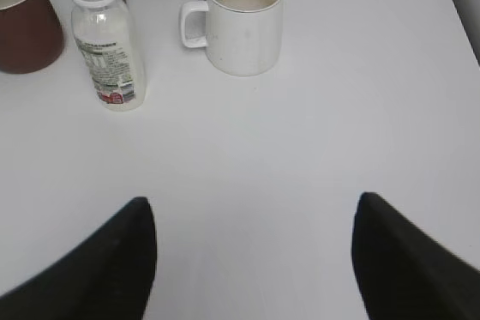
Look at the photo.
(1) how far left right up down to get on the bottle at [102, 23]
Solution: Left: 12.7 cm, up: 1.4 cm
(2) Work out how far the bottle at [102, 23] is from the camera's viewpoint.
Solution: Roughly 36.1 cm
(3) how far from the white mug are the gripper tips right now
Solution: Roughly 34.9 cm
